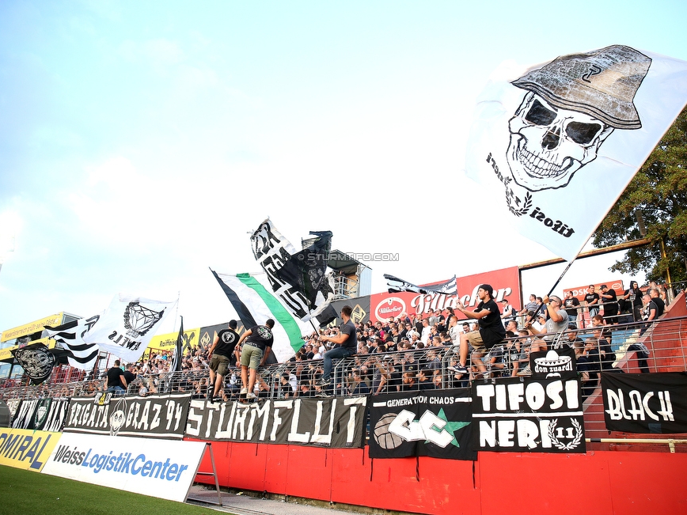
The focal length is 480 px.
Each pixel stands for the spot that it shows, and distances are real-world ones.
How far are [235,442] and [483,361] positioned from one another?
22.9 ft

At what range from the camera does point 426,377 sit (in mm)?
9433

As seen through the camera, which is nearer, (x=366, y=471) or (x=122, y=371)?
(x=366, y=471)

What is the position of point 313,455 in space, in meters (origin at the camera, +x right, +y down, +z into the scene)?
(-0.64, 4.28, 10.30)

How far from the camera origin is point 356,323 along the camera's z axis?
21930 mm

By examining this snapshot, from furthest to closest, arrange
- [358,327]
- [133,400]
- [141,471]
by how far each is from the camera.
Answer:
[358,327] > [133,400] > [141,471]

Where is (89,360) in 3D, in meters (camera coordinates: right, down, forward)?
(-12.12, 4.93, 22.88)

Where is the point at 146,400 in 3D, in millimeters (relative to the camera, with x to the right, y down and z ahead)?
(-6138, 4479, 14922)

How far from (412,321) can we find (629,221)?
985 cm

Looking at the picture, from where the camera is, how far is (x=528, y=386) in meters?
7.63

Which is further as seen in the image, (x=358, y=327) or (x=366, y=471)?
(x=358, y=327)

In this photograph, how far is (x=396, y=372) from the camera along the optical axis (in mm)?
9901

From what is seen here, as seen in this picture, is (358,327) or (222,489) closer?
(222,489)

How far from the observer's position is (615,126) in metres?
7.64

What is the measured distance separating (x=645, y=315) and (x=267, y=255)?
9.34 m

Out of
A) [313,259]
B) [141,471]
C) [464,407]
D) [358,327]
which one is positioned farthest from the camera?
[358,327]

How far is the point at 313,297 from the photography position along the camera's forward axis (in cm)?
1222

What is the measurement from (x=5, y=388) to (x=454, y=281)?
23.5m

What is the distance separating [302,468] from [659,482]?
22.2 ft

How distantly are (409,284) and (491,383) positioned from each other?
14.8m

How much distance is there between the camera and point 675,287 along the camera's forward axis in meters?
17.2

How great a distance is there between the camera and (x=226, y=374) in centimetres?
1342

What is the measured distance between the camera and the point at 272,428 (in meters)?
11.4
